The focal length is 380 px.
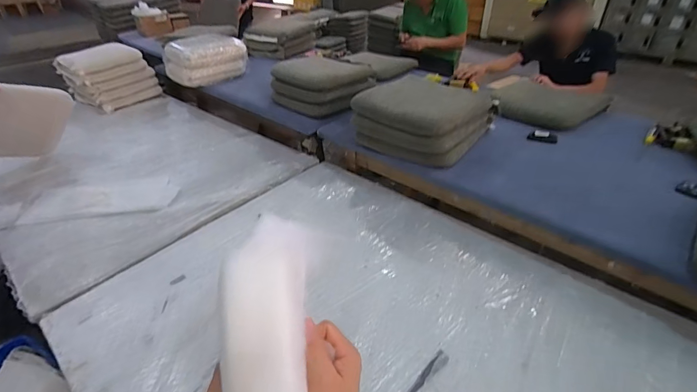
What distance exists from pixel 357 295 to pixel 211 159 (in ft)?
3.74

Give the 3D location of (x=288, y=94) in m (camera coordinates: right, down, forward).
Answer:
(-0.310, -0.518, 1.941)

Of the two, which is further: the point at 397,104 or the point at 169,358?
the point at 397,104

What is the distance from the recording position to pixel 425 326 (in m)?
1.03

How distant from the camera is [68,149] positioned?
2017mm

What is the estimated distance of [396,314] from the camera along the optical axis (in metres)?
1.06

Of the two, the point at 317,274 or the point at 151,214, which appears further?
the point at 151,214

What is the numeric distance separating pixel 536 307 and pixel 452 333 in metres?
0.25

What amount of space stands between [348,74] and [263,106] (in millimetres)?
551

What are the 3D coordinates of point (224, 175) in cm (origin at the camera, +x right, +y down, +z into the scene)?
(-57.0, -9.4, 170.7)

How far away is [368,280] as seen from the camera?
115.8 centimetres

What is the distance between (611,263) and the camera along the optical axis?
1116 millimetres

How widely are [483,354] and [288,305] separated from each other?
2.481ft

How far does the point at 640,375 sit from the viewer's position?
34.70 inches

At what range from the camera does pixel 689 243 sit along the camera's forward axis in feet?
3.56

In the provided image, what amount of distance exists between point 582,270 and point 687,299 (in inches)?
9.41

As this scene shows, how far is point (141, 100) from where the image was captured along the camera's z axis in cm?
249.5

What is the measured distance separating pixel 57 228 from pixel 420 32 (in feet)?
7.83

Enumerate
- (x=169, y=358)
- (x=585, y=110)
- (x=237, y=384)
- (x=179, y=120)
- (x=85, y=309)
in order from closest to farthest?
1. (x=237, y=384)
2. (x=169, y=358)
3. (x=85, y=309)
4. (x=585, y=110)
5. (x=179, y=120)

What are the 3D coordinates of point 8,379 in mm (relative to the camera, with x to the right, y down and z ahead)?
(-1052, 569, 1103)

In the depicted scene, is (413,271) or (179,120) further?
(179,120)

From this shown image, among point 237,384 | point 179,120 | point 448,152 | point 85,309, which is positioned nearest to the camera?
point 237,384

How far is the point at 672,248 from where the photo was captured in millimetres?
1085
